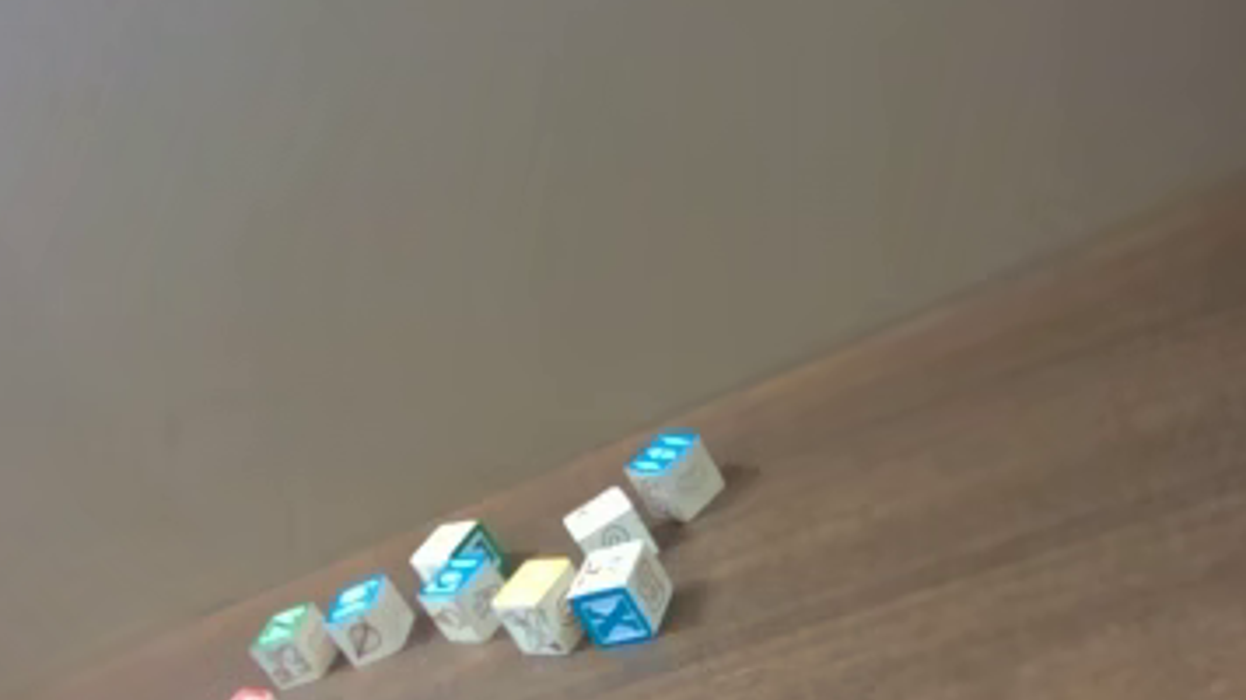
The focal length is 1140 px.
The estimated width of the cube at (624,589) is four centimetres.
